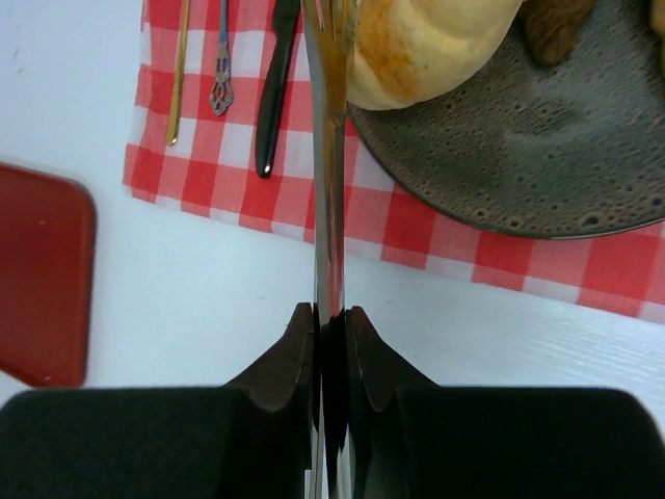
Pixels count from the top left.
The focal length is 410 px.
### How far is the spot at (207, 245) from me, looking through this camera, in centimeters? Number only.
32.2

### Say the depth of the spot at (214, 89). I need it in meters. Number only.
0.304

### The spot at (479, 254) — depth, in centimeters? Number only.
23.8

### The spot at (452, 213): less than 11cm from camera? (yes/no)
No

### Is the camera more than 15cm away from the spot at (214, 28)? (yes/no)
Yes

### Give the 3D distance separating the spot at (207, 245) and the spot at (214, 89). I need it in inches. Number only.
4.7

